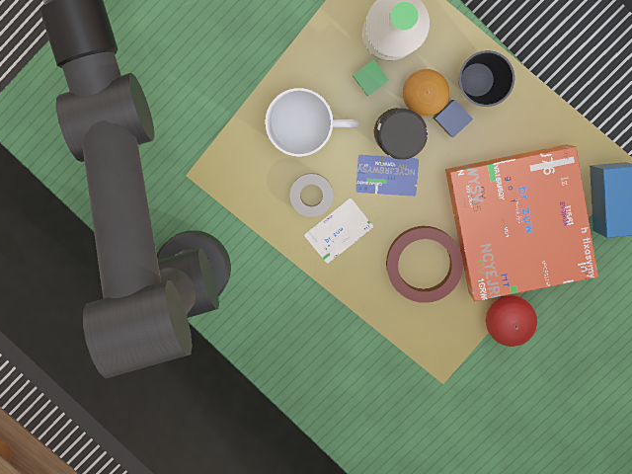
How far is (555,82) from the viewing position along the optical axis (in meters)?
2.091

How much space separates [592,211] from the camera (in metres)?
1.383

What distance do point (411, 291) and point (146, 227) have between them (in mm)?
466

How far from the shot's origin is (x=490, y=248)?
1.339 meters

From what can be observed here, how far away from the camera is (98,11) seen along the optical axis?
1116 millimetres

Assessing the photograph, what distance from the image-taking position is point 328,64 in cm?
136.7

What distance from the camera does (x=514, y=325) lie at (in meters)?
1.347

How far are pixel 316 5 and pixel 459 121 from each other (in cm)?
25.7

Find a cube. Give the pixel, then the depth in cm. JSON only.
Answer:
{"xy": [370, 77], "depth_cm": 133.3}

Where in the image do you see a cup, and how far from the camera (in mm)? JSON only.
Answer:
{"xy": [487, 78], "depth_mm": 1361}

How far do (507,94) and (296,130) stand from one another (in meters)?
0.297

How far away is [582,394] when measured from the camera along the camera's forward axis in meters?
1.430

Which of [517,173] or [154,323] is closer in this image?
[154,323]

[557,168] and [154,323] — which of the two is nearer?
[154,323]

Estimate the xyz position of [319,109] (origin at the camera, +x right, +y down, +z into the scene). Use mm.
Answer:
(5, -180, 1372)

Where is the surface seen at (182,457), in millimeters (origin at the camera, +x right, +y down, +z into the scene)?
(-169, 279, 1234)

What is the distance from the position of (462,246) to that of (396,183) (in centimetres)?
13.0

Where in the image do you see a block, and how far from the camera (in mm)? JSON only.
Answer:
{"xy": [617, 199], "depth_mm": 1313}

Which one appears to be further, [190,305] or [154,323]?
[190,305]

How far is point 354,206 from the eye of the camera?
1.394 metres
